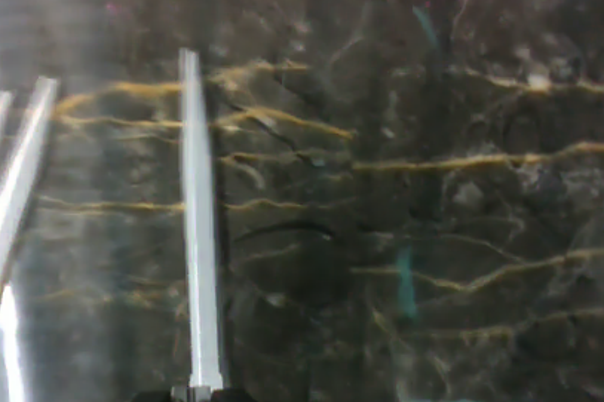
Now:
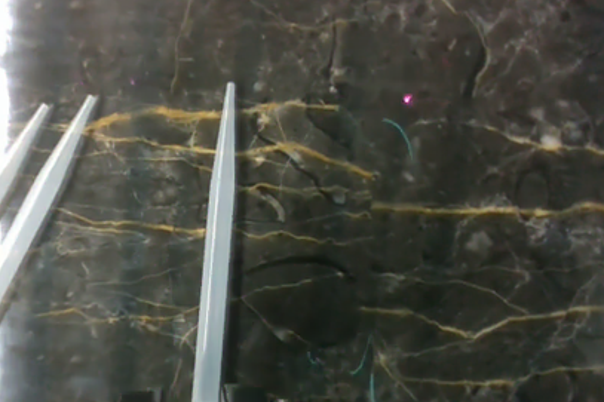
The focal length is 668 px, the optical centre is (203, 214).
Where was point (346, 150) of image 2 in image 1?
[320, 110]
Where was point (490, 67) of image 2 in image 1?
[468, 7]
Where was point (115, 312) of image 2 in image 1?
[108, 290]
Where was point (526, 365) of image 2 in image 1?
[524, 313]
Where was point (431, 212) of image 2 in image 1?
[415, 168]
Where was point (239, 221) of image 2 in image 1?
[219, 193]
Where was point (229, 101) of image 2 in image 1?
[191, 70]
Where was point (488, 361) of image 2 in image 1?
[485, 311]
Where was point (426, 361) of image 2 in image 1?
[421, 315]
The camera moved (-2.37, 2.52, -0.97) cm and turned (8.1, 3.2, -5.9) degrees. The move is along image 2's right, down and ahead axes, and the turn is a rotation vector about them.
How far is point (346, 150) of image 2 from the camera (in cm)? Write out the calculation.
Match in image 1: (320, 110)
Lens distortion: small
With the camera's turn undone = (320, 110) rotated by (-8.1, -3.2, 5.9) degrees = (286, 216)
Shift in y = 216 - 150 = 66 px
Pixels from centre = 216 - 214 = 2 px
Depth = (focal length × move down - pixels from centre × move ahead) / shift = (668 × 2.52 - 2 × (-0.97)) / 66 = (1683.36 - (-1.94)) / 66 = 1685.3 / 66 = 25.5 cm
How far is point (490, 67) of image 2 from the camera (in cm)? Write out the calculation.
Match in image 1: (468, 7)
Lens distortion: small
With the camera's turn undone = (468, 7) rotated by (-8.1, -3.2, 5.9) degrees = (433, 134)
Shift in y = 134 - 67 = 67 px
Pixels from centre = 134 - 214 = -80 px
Depth = (focal length × move down - pixels from centre × move ahead) / shift = (668 × 2.52 - (-80) × (-0.97)) / 67 = (1683.36 - 77.6) / 67 = 1605.76 / 67 = 24.0 cm
